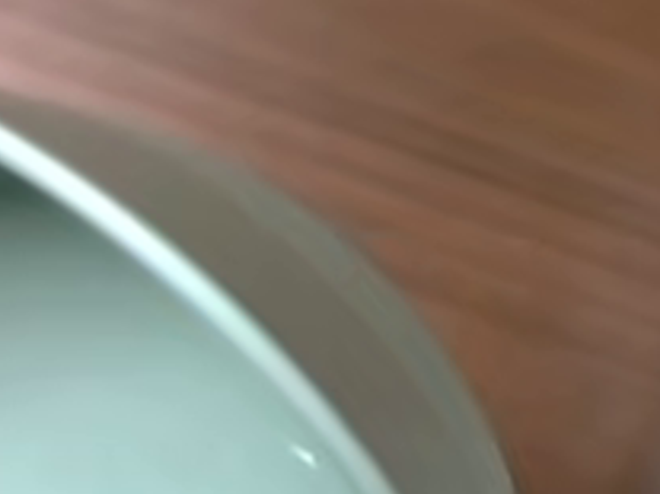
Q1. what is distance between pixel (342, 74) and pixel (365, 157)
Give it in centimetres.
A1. Close to 3.0 centimeters.

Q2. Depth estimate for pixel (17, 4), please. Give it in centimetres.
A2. Maybe 36.1 centimeters.

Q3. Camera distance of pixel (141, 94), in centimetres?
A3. Roughly 35.8 centimeters from the viewpoint.

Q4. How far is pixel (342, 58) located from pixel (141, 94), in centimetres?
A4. About 6.7 centimeters apart.

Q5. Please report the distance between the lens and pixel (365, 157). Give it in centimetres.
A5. 35.6 centimeters.

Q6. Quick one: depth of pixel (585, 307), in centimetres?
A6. Approximately 35.0 centimeters.

